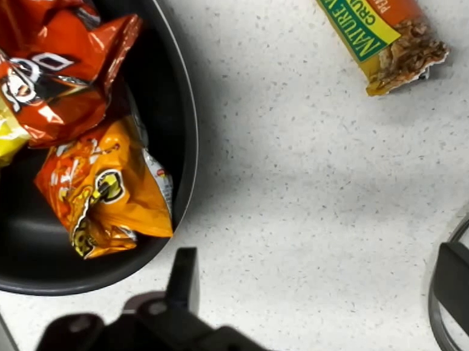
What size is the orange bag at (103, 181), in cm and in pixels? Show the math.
True span ≈ 8.0 cm
Edge pixels: (82, 136), (134, 247)
Apparent span = √((134 - 82)² + (247 - 136)²) = 123 px
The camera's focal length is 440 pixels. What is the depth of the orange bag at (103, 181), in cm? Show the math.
Depth = focal length · true span / apparent span = 440 · 8.0 / 123 = 28.6 cm
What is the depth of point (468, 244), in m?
0.328
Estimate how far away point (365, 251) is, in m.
0.345
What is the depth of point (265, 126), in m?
0.307
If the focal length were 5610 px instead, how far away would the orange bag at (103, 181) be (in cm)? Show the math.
Depth = focal length · true span / apparent span = 5610 · 8.0 / 123 = 364.9 cm
